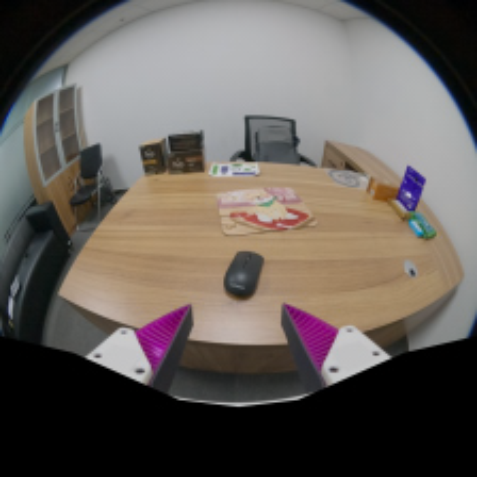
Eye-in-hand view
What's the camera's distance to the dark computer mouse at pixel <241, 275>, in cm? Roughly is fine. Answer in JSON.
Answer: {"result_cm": 32}
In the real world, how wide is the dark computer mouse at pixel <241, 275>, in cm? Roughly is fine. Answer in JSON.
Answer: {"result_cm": 5}
